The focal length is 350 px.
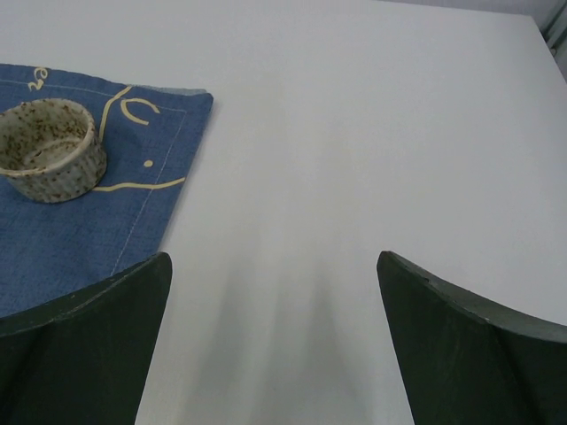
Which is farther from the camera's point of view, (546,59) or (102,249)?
(546,59)

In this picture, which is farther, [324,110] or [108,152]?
[324,110]

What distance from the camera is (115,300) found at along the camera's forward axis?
9.8 centimetres

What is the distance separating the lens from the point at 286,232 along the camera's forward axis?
0.245 meters

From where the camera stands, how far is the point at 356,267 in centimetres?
23.3

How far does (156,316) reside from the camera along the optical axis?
13.2 centimetres

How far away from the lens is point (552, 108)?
33.1cm

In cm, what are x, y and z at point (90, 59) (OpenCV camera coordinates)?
(-19.0, -15.4, 33.8)

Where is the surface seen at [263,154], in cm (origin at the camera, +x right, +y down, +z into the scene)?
(-1.6, -4.9, 28.2)

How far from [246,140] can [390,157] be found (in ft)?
0.393

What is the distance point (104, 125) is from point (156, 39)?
138mm

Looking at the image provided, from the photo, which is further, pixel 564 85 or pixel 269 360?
pixel 564 85

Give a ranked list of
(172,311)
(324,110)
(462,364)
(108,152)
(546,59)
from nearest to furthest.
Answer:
1. (462,364)
2. (172,311)
3. (108,152)
4. (324,110)
5. (546,59)

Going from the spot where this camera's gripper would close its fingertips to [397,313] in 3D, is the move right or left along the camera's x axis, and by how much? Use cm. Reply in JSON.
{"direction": "right", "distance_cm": 4.6}

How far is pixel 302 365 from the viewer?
199 millimetres

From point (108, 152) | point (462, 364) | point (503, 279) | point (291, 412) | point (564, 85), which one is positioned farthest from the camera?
point (564, 85)

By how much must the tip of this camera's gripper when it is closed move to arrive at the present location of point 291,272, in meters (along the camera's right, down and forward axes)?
(0.009, 0.017, 0.080)

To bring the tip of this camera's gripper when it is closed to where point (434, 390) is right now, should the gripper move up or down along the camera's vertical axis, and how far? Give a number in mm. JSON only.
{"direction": "down", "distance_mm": 30}

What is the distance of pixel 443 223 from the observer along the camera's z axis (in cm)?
25.5

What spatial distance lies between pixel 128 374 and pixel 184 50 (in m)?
0.332

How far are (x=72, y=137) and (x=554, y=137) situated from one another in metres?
0.414

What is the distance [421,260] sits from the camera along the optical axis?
0.238 metres

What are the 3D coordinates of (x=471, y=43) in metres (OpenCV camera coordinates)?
(0.211, -0.192, 0.384)

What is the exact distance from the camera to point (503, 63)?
367mm

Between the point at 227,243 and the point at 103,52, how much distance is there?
256 millimetres

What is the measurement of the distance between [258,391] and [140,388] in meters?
0.090

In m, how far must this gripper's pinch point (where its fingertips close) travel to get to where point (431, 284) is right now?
0.064
